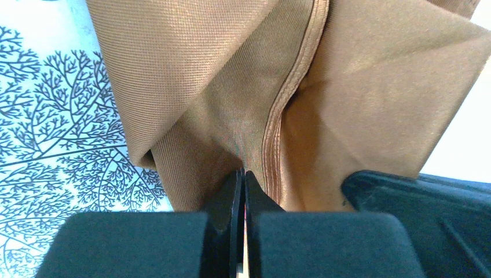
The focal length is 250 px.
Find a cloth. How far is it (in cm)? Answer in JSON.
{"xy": [306, 91], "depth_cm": 11.8}
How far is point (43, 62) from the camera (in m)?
0.069
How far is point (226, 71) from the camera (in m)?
0.103
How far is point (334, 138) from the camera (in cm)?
10.9
